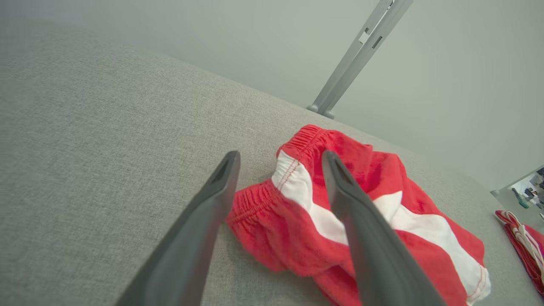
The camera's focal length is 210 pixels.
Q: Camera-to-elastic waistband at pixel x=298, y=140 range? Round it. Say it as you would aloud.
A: fifteen centimetres
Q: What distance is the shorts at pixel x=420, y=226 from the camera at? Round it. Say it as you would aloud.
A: sixteen centimetres
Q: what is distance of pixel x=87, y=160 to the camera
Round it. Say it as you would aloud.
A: sixteen centimetres
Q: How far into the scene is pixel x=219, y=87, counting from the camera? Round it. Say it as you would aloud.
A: thirty-one centimetres
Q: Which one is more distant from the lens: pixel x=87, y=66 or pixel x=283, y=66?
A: pixel x=283, y=66
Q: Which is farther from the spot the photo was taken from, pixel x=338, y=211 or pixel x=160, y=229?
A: pixel x=160, y=229
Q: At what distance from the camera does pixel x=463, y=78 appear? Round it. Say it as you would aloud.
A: sixty-one centimetres
